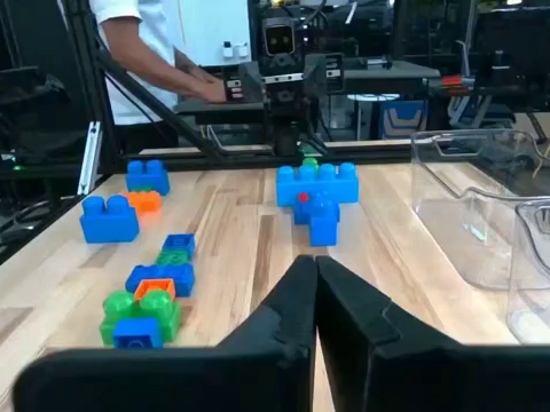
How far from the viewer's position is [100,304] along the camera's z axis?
0.38m

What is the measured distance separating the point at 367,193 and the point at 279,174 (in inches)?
6.07

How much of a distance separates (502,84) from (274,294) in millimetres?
2596

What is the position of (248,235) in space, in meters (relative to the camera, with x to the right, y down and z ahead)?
(-0.036, 0.039, 0.503)

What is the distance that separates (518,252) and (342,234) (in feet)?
0.68

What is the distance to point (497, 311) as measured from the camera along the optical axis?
0.34 m

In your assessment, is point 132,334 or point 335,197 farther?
point 335,197

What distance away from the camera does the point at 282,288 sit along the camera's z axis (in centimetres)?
8.2

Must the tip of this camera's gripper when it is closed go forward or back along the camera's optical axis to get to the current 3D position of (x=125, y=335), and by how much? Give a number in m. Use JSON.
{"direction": "forward", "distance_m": 0.189}

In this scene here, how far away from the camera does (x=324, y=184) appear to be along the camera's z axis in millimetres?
572

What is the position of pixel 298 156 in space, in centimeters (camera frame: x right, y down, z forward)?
(4.8, -10.1, 75.9)

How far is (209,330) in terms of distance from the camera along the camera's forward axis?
343mm

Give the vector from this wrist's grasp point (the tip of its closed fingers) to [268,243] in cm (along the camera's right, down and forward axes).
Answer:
(-2.1, 2.9, 37.2)

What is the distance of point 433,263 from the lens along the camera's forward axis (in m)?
0.42

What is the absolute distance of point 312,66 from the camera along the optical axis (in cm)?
52.2

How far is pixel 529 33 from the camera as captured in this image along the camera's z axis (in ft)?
6.62

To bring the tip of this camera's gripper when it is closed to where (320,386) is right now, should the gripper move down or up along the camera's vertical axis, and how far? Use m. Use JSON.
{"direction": "down", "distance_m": 0.118}

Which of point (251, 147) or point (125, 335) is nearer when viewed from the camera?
point (125, 335)

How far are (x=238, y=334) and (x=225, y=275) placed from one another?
36.6 cm

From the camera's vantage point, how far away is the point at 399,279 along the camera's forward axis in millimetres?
398

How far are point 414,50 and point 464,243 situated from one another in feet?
12.58

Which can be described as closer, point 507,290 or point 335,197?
point 507,290

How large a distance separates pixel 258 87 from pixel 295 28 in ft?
0.38

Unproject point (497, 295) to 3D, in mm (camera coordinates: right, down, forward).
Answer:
(222, 90, 365)

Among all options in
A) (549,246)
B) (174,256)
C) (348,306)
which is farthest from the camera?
(174,256)

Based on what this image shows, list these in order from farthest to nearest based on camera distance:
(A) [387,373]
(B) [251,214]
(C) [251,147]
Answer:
(C) [251,147] > (B) [251,214] > (A) [387,373]

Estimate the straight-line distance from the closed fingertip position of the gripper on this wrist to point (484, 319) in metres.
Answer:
0.30
